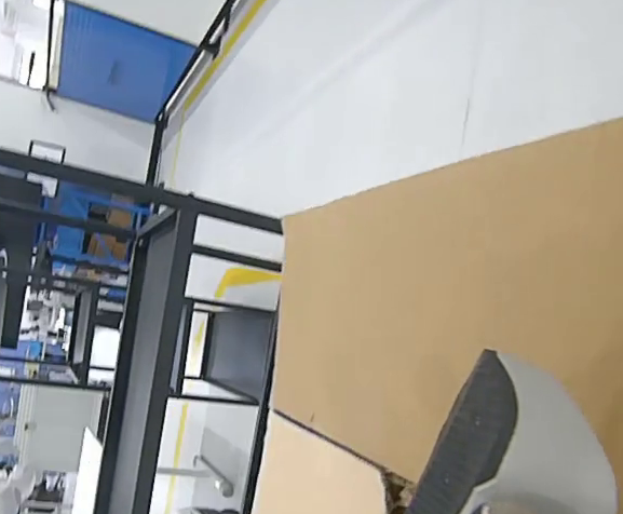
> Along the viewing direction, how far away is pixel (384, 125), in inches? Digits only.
66.0
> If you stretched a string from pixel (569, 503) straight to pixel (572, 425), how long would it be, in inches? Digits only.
0.5
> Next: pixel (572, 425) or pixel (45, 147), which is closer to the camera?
pixel (572, 425)
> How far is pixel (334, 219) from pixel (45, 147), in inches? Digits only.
152.0
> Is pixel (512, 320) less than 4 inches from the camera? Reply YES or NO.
NO.
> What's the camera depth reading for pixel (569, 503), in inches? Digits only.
3.0
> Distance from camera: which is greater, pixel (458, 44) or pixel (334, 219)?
pixel (458, 44)
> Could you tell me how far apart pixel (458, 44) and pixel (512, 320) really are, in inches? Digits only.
57.9
